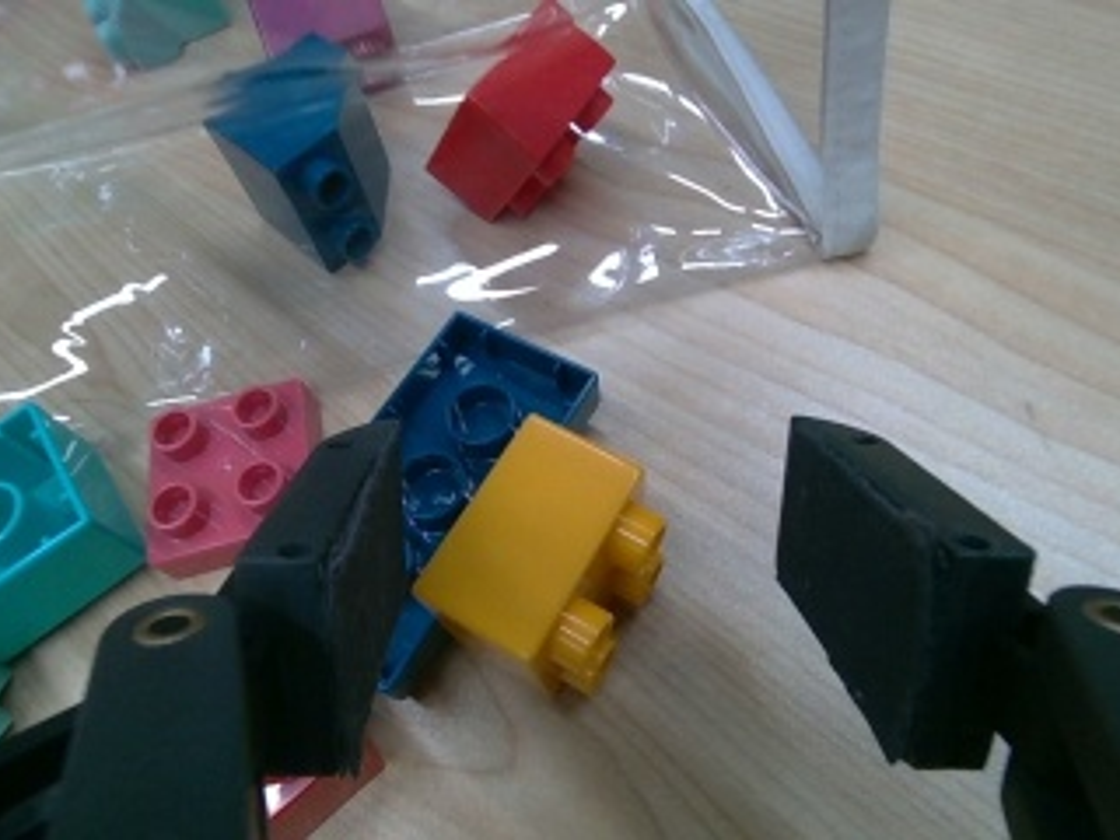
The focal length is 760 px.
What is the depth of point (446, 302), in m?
0.164
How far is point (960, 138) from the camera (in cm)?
16.7
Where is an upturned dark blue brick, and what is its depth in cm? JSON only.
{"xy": [477, 411], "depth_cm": 14.1}
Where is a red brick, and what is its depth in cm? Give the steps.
Position in the image: (523, 117)
Opposite edges: (479, 77), (573, 156)
Apparent span = √((573 - 479)² + (156 - 77)²) = 123 px
True span ≈ 2.3 cm
Distance from the camera = focal length × true span / apparent span = 760 × 2.3 / 123 = 14.2 cm
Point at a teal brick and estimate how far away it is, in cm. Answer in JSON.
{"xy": [1, 533], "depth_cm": 12.7}
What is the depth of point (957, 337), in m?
0.144
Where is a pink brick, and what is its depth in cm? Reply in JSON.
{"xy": [222, 467], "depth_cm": 14.1}
